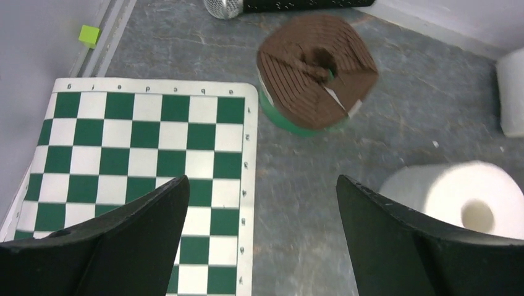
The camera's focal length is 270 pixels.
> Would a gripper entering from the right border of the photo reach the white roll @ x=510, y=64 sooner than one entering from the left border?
yes
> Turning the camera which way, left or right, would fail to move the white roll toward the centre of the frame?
left
